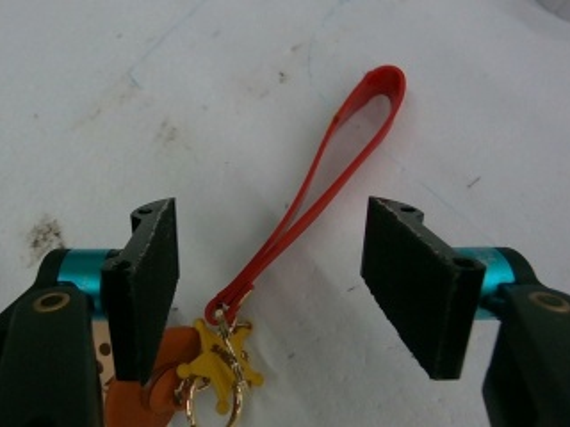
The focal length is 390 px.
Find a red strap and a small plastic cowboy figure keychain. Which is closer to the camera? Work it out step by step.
Red strap: pixel (382, 82), depth ≈ 14.1 cm
Small plastic cowboy figure keychain: pixel (202, 360), depth ≈ 11.9 cm
Comparison: 11.9 < 14.1
Closer: small plastic cowboy figure keychain
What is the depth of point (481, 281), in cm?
6.8
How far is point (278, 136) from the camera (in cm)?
15.5
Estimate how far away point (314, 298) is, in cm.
13.6
